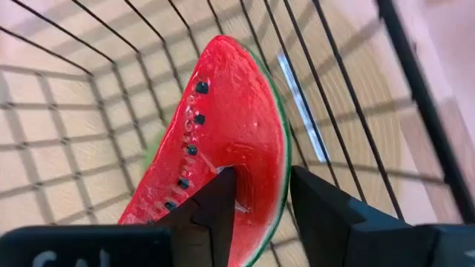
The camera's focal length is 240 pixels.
fingertip move to the watermelon slice seen at [228, 129] (cm):
2 to the left; 2 up; 1 forward
